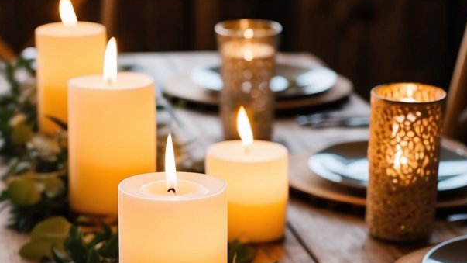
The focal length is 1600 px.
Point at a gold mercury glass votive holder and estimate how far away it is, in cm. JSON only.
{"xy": [403, 160], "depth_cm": 142.6}
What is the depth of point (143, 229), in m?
1.155
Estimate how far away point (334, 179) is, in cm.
160.4
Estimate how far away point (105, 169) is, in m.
1.485
